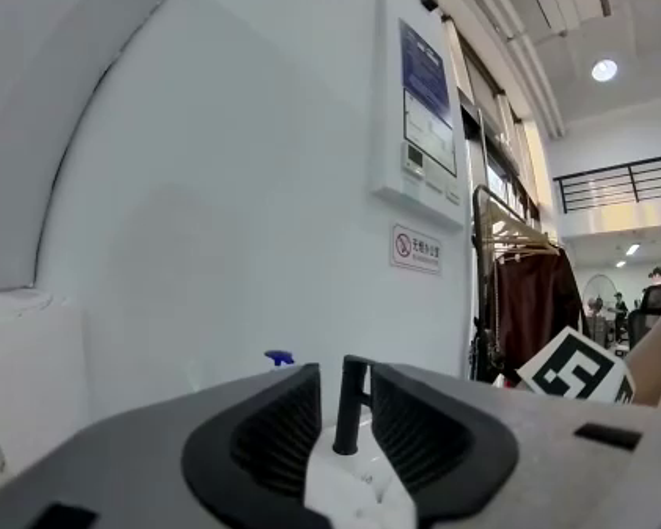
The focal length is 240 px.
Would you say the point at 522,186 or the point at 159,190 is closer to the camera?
the point at 159,190

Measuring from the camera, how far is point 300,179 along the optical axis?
46.7cm

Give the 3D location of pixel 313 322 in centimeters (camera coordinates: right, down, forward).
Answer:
(-3.5, 11.6, 47.0)

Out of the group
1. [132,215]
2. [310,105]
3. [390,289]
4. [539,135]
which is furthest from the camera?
[539,135]

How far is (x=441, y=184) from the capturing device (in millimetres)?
697

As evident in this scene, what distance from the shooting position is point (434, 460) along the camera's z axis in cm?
6.7

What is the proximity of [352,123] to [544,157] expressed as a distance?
190.94 inches

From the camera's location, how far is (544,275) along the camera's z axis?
1012 mm

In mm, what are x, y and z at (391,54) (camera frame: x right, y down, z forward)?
(200, -711, 619)

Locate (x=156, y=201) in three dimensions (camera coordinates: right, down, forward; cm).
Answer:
(-27.1, -9.4, 31.7)

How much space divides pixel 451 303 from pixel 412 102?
0.687m

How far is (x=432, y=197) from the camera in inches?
25.97

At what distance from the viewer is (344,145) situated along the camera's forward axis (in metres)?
0.534

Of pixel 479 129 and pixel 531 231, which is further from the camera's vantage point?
pixel 479 129

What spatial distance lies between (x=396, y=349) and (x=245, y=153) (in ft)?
1.899

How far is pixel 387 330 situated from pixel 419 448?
533mm

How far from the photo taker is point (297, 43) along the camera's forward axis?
0.455m

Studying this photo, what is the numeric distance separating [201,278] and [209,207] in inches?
4.57

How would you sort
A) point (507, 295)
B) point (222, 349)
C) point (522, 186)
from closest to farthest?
point (222, 349) < point (507, 295) < point (522, 186)

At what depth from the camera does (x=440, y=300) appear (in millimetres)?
728

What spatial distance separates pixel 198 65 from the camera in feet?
1.104

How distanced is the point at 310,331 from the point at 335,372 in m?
0.113

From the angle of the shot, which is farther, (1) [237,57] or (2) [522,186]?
(2) [522,186]
